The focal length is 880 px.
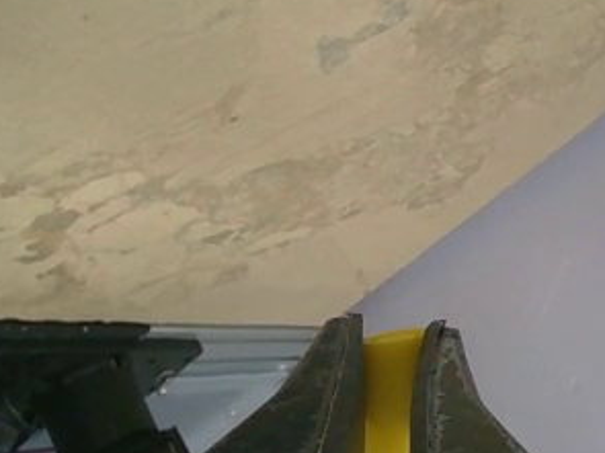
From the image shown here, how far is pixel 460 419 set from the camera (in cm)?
9.8

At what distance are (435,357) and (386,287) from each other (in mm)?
719

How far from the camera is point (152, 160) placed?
46.7 centimetres

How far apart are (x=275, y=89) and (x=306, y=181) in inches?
4.62

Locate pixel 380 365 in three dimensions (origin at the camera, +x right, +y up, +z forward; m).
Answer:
(0.012, -0.020, 0.127)

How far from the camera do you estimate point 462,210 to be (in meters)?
0.76

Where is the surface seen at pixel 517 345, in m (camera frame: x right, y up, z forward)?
(0.192, -0.105, 0.766)

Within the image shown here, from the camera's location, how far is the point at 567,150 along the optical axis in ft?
2.48

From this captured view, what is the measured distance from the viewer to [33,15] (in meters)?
0.35

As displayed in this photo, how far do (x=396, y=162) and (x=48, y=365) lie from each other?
261 mm

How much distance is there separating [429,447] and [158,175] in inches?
15.95

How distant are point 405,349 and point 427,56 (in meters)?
0.40

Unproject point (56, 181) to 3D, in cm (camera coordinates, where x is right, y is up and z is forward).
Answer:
(-11.5, 2.2, 44.6)

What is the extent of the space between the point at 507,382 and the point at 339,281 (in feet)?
0.57

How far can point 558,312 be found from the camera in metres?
0.75

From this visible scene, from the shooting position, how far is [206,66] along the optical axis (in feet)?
1.38

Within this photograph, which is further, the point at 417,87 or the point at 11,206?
the point at 417,87

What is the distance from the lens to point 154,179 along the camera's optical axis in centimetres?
48.4

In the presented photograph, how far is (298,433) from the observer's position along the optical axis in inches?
3.76
